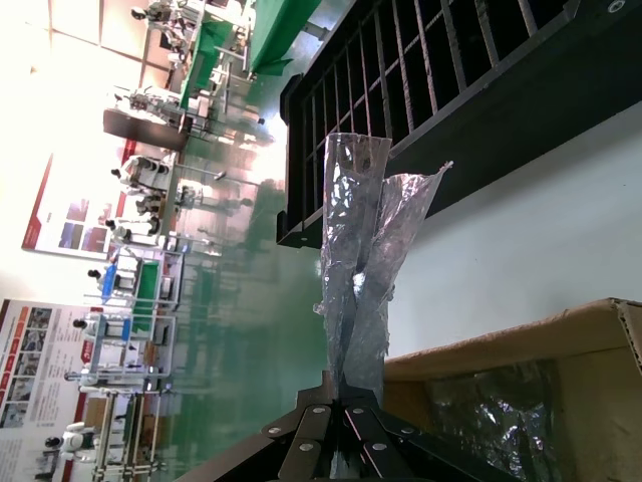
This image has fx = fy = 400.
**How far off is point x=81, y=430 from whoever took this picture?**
18.5 ft

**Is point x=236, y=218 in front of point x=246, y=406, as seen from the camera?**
no

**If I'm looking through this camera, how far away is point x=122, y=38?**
21.7 ft

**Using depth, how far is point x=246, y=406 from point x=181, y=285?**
12.2 ft

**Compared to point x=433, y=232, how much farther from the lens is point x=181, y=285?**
19.6 ft

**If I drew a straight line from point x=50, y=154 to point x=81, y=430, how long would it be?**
15.2 ft

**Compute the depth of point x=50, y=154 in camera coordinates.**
22.5 ft

